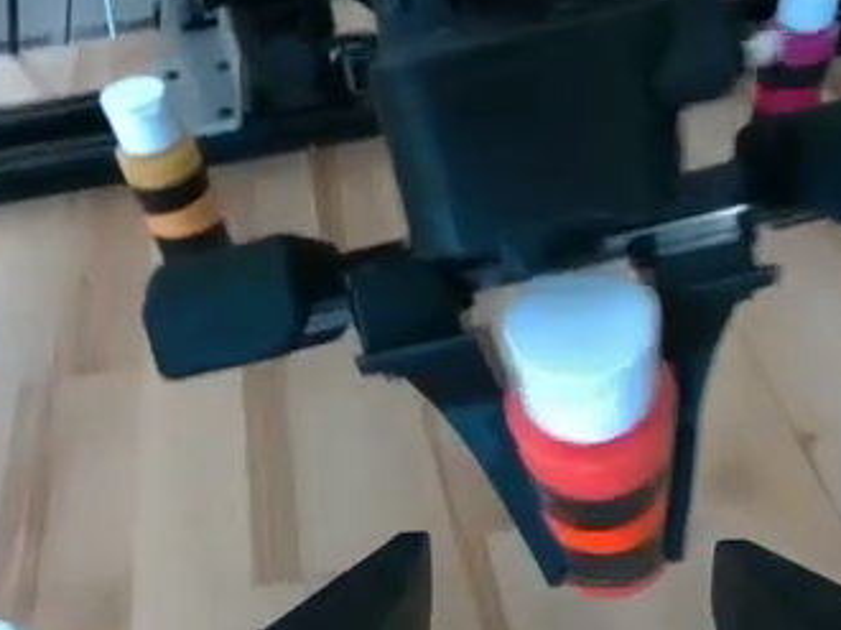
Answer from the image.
As the camera sees it, on which side, left or right, is the orange-banded bottle seen at [146, 156] free to be touched without a sideways swipe also catching the red paint bottle seen at [584, 457]?

left

To push the orange-banded bottle seen at [146, 156] away from the red paint bottle seen at [584, 457], which side of the orange-banded bottle seen at [146, 156] does my hand go on, right or left, from the camera's view?

right

In pixel coordinates with the origin at the top-left and y increasing downward, which has the larger y value: the red paint bottle seen at [584, 457] or the orange-banded bottle seen at [146, 156]?

the red paint bottle

After exchanging the positions of the orange-banded bottle seen at [146, 156] and the red paint bottle seen at [584, 457], would the camera see the red paint bottle seen at [584, 457] as the more distant of the two?

yes

